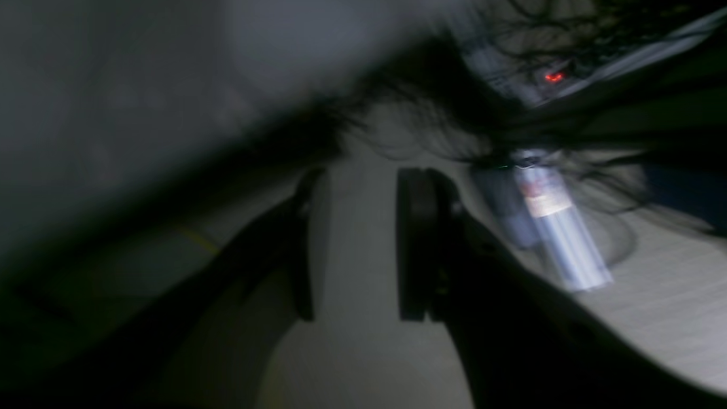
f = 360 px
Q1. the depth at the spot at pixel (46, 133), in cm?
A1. 16.2

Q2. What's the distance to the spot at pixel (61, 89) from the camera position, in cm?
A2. 15.6

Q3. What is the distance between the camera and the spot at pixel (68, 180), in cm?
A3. 16.8

